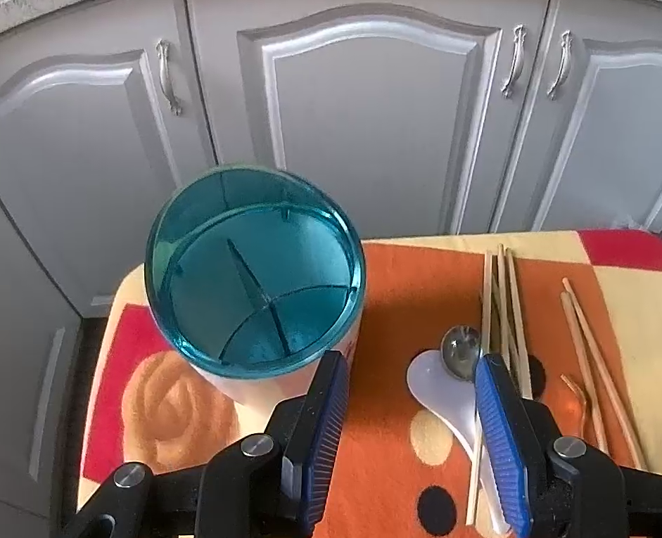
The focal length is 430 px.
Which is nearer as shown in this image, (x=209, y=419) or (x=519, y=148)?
(x=209, y=419)

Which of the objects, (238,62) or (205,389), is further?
(238,62)

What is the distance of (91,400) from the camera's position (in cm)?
31.5

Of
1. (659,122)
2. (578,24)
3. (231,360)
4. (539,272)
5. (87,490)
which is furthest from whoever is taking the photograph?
(659,122)

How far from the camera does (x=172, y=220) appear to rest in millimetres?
241

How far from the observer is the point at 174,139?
1.863 ft

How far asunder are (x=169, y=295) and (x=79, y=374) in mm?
814

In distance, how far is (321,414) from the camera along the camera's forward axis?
0.307 feet

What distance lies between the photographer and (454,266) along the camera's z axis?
1.228 ft

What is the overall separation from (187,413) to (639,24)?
69.5 cm

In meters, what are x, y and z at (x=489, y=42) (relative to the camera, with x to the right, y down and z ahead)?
(0.190, -0.289, 0.468)

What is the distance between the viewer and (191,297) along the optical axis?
0.25 m

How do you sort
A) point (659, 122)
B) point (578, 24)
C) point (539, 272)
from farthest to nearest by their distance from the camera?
point (659, 122) → point (578, 24) → point (539, 272)

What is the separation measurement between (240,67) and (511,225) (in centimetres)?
53.5

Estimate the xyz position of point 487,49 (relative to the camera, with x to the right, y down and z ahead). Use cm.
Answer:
(19.0, -28.2, 47.5)

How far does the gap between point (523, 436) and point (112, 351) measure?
35.4 centimetres

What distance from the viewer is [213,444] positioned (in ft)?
0.95

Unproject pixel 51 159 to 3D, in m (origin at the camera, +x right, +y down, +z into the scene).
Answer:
(-0.451, -0.166, 0.567)

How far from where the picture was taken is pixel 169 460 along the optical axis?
28.1cm

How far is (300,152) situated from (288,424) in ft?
1.80

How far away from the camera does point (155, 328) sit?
1.166ft

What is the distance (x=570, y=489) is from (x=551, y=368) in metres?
0.28

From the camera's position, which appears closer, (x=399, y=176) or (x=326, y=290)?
(x=326, y=290)
